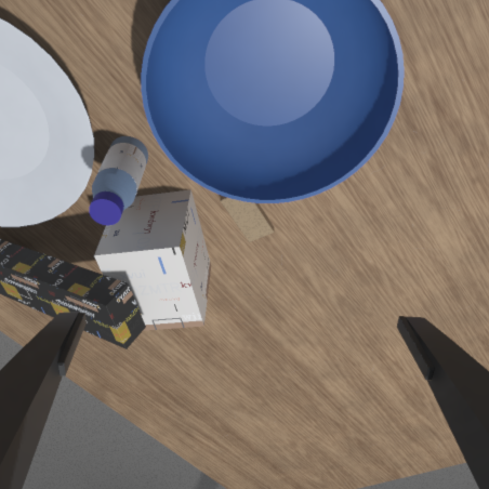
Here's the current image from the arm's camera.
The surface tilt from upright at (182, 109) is 41 degrees.
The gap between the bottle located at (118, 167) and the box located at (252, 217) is 9.0 cm.
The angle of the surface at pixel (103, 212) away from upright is 90 degrees.
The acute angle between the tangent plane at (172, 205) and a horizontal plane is 90 degrees.
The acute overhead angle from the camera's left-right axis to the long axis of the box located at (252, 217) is 61 degrees.
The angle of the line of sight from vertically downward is 40 degrees.
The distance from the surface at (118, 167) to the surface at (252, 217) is 16.9 cm.
